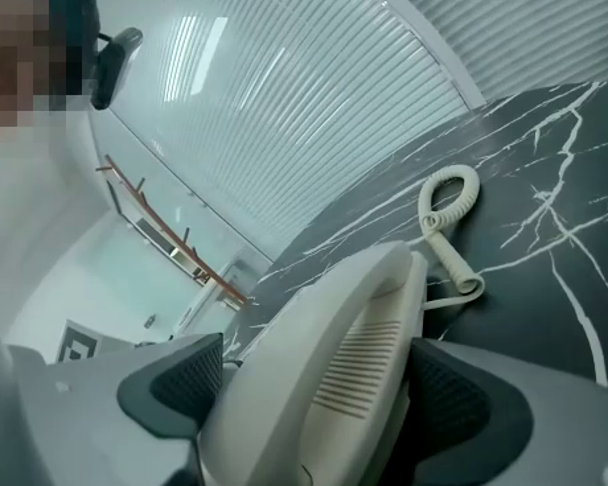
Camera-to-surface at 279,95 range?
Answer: approximately 20.2 inches
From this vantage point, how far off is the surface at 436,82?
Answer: approximately 12.6 inches
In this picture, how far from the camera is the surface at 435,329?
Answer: approximately 4.5 inches
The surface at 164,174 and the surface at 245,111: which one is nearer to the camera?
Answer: the surface at 245,111
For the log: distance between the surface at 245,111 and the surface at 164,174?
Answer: approximately 32.0 inches
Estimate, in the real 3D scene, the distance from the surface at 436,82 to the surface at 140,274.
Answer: approximately 151.8 inches
